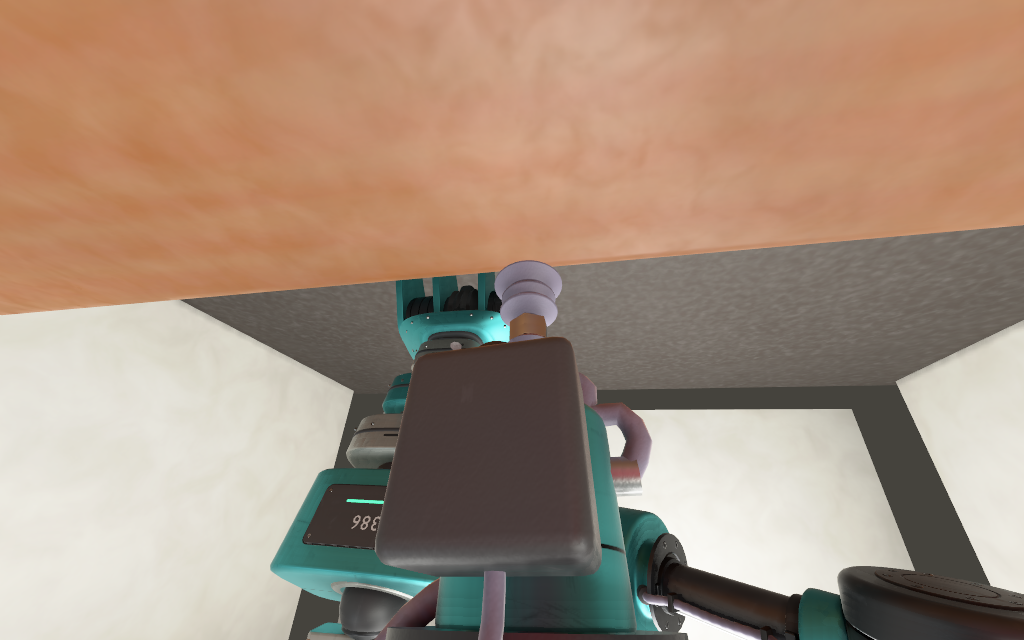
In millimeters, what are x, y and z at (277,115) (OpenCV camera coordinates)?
(-130, -113, 202)

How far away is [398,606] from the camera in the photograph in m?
0.389

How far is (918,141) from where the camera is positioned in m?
0.196

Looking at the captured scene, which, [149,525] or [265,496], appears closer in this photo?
[149,525]

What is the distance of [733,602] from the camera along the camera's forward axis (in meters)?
0.253

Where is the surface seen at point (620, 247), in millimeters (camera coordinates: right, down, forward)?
(84, -56, 284)

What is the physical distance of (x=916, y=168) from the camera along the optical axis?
210 mm

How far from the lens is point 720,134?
19.8 centimetres

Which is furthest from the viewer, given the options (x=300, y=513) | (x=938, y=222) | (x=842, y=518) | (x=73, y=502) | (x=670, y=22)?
(x=842, y=518)

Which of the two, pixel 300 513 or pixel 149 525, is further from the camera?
pixel 149 525

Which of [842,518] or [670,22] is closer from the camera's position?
[670,22]

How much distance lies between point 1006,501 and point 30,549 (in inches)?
205.58

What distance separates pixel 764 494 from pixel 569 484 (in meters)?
4.489

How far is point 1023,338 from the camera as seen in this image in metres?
2.058

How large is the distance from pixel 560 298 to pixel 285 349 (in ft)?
7.782

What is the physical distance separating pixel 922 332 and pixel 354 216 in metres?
3.288

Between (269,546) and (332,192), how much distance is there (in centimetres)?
369.8

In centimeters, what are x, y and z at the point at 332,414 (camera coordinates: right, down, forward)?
(-180.0, 94.7, 365.3)

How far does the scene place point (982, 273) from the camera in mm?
1716

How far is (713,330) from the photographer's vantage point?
7.703 feet

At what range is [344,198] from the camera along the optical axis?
25.3cm

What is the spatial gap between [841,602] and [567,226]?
286mm

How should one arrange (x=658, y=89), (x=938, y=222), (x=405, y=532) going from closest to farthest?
1. (x=405, y=532)
2. (x=658, y=89)
3. (x=938, y=222)
